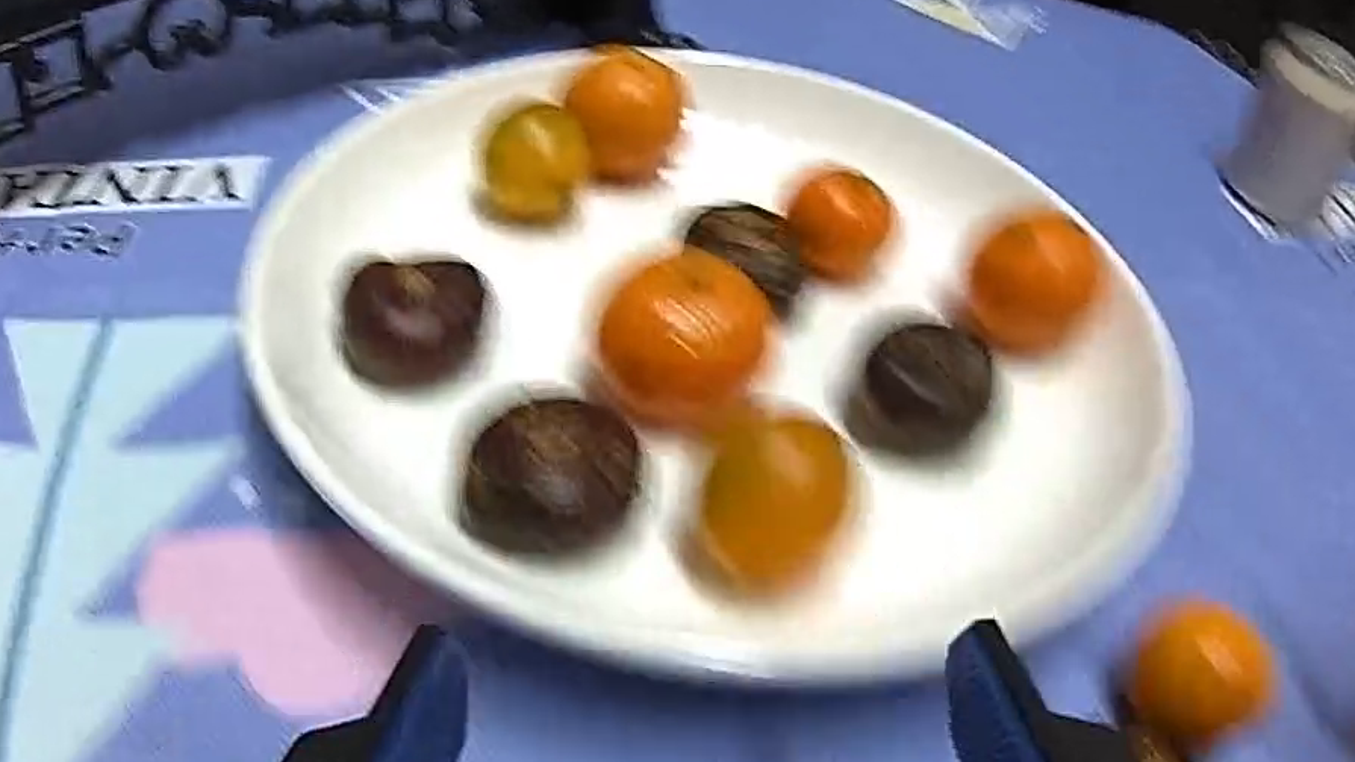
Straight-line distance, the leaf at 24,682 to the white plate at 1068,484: 0.26 m.
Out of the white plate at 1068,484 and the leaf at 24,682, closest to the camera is the leaf.
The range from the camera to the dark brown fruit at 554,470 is 0.19 m.
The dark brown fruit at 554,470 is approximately 0.04 m in width.
